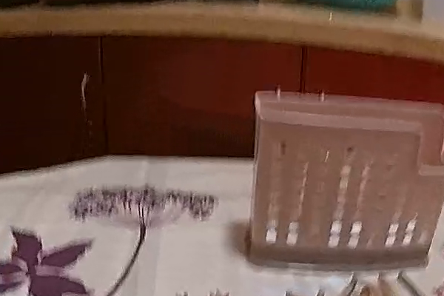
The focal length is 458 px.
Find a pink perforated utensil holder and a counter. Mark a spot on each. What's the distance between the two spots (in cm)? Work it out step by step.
Pink perforated utensil holder: pixel (348, 186), depth ≈ 36.4 cm
Counter: pixel (230, 24), depth ≈ 69.8 cm
Difference across the image ≈ 26.5 cm
Depth difference = 69.8 − 36.4 = 33.4 cm
Total distance = √(difference across the image² + depth difference²) = √(26.5² + 33.4²) = 42.6 cm
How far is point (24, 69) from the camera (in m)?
0.86
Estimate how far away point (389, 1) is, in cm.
90.2
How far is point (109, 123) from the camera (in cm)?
85.6
